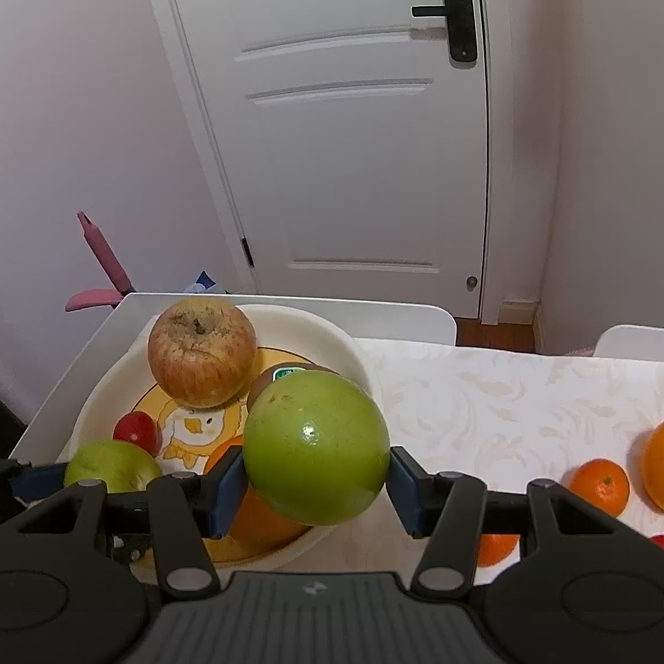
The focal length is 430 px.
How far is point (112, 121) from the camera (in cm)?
82.1
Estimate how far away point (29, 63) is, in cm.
55.2
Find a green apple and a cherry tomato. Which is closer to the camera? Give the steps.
Green apple: pixel (315, 437), depth: about 11.5 cm
Cherry tomato: pixel (136, 426), depth: about 25.3 cm
Comparison: 11.5 < 25.3
Closer: green apple
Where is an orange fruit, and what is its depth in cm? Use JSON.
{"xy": [599, 481], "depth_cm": 17.8}
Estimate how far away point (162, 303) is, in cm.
34.7
